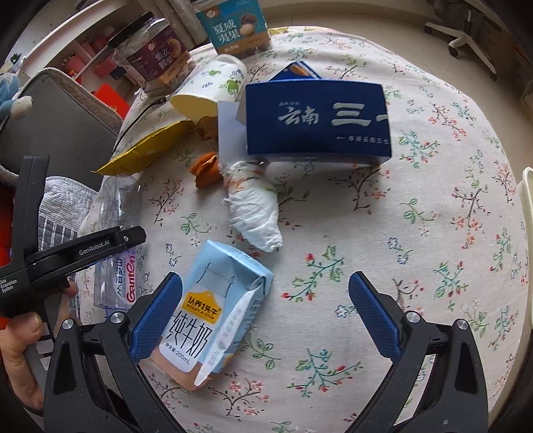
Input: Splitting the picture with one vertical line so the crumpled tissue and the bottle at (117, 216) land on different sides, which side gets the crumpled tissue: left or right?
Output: right
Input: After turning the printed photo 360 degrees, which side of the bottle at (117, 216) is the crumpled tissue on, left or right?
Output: right
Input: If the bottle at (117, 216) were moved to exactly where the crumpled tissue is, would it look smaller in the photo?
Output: no
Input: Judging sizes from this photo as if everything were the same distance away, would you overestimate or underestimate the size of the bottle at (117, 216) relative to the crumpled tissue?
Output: underestimate
